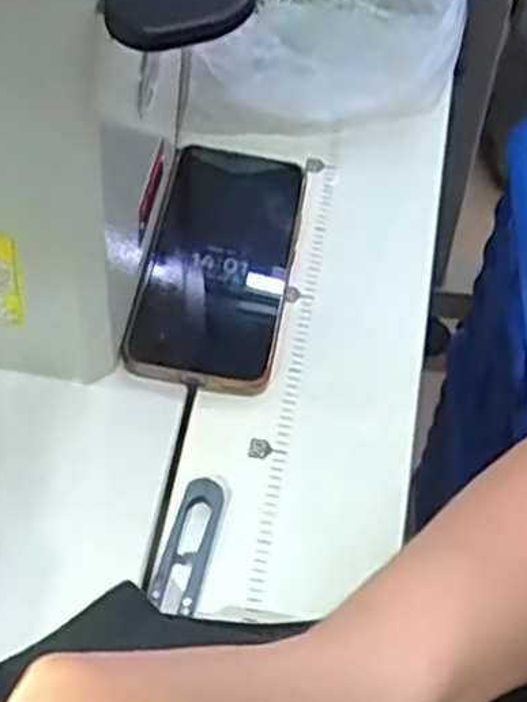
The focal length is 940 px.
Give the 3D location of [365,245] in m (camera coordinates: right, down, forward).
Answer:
(0.057, -0.057, 0.543)

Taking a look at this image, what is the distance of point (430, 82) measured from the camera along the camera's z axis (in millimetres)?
600

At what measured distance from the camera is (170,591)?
416 millimetres

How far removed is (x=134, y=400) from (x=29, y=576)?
0.104 metres

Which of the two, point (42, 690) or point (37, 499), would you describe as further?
point (37, 499)

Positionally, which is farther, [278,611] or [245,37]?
[245,37]

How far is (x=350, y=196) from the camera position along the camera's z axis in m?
0.563

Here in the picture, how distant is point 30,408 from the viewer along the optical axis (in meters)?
0.468

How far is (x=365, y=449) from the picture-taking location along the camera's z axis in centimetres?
46.9

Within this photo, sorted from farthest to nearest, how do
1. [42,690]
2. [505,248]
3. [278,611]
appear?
[505,248] > [278,611] > [42,690]

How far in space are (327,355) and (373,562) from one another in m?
0.120

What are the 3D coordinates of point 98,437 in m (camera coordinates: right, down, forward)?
(-0.081, 0.043, 0.463)

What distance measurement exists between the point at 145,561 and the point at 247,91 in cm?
28.6

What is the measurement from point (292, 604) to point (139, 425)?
12.1cm

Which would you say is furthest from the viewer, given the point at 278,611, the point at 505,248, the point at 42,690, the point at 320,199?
the point at 505,248

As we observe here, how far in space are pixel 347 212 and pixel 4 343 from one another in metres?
0.213

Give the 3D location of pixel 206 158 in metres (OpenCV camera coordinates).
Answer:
(-0.033, -0.108, 0.564)

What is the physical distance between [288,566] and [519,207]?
486 millimetres

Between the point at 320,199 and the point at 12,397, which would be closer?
the point at 12,397

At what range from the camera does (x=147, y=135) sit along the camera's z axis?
1.843 feet

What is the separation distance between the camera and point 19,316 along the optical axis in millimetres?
432

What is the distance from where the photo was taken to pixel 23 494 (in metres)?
0.441

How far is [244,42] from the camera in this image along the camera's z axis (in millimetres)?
562
